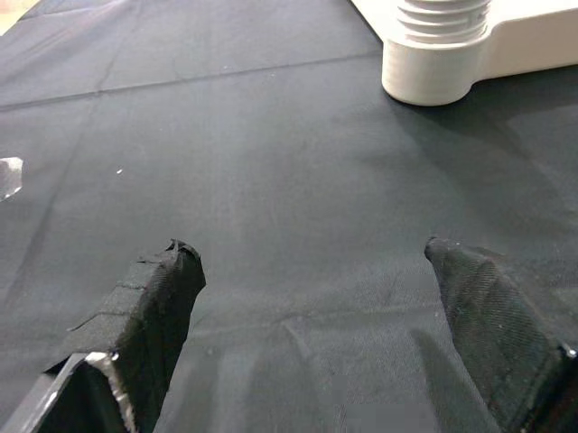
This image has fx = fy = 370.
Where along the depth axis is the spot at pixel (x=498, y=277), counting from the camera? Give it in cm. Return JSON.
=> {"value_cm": 7.5}
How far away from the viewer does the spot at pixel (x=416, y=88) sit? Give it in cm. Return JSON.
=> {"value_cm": 21.1}
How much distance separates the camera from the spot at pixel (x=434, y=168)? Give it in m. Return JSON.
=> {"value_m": 0.183}
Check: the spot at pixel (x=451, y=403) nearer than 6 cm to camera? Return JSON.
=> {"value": false}
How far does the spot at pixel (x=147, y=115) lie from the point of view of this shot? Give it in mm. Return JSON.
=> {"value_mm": 251}
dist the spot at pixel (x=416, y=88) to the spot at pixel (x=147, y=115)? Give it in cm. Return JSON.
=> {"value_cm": 17.6}
